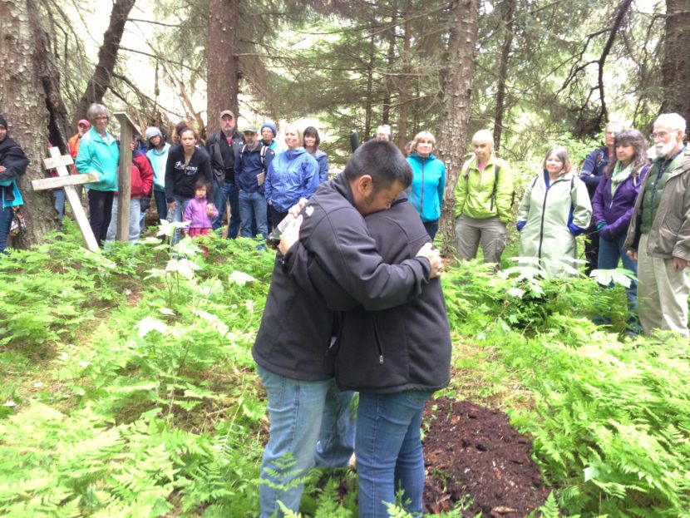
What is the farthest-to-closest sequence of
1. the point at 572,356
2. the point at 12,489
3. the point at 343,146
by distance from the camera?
the point at 343,146
the point at 572,356
the point at 12,489

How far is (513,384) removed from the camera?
12.3 ft

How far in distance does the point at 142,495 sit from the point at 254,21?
415 inches

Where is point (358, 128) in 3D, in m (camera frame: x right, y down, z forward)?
(0.36, -3.45, 12.40)

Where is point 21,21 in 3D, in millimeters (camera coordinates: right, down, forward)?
(-3877, -2847, 5621)

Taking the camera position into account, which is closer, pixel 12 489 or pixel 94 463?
pixel 12 489

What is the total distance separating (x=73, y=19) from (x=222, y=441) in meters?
11.0

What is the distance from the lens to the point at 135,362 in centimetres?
343

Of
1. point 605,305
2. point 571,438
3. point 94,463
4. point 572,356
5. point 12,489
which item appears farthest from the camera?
point 605,305

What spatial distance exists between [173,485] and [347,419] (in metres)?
0.94

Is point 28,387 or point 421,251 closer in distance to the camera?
point 421,251

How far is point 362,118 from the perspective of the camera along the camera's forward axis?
1252 cm

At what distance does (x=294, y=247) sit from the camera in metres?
1.90

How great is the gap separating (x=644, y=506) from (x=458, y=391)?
54.9 inches

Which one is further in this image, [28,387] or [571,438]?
[28,387]

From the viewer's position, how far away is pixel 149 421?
284 centimetres

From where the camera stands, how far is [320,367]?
1.98m

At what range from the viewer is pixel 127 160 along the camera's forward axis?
627cm

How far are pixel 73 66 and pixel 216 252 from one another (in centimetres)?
646

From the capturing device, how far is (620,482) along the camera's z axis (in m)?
2.47

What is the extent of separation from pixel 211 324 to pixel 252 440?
913mm

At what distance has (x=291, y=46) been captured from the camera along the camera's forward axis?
36.9ft

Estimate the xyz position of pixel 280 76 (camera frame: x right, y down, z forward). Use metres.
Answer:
(-1.50, -4.24, 10.93)
